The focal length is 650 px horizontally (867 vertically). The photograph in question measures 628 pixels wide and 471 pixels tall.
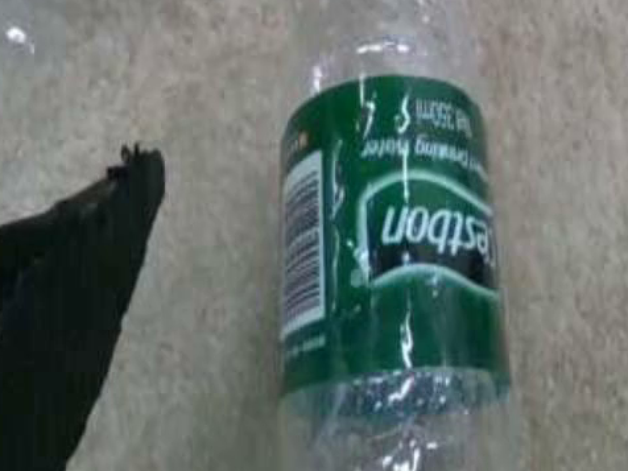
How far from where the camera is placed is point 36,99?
0.22 meters

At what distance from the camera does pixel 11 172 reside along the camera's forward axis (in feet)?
0.70

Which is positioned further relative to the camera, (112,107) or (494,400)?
(112,107)

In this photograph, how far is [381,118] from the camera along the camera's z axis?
0.15 m

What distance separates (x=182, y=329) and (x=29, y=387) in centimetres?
11.5

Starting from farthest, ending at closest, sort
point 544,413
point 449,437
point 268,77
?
point 268,77, point 544,413, point 449,437

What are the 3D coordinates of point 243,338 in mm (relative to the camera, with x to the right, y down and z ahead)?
(-20, 23, 198)

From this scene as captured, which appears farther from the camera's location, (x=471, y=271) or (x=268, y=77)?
(x=268, y=77)

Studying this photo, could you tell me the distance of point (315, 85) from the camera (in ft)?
0.52

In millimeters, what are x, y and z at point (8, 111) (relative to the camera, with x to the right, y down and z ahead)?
(-100, -31, 221)

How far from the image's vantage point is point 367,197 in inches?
5.64

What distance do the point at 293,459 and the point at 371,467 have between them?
0.02 m

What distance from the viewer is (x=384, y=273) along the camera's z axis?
0.455 feet

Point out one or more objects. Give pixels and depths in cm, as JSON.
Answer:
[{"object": "green label", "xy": [396, 251], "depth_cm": 13.9}]

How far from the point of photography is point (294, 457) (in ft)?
0.48

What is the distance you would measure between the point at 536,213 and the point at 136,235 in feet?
0.47

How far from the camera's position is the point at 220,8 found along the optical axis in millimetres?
235

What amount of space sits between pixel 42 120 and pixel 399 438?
0.489 ft
